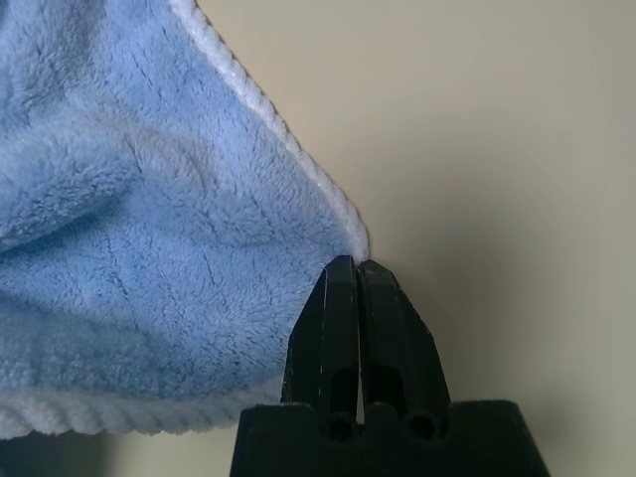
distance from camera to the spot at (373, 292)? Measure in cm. Roughly 9.6 cm
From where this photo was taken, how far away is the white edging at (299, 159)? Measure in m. Roughly 0.111 m
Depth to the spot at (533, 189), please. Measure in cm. Roughly 12.0 cm
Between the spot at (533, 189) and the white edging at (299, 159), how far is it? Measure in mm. Roughly 73 mm
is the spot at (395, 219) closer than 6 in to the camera Yep
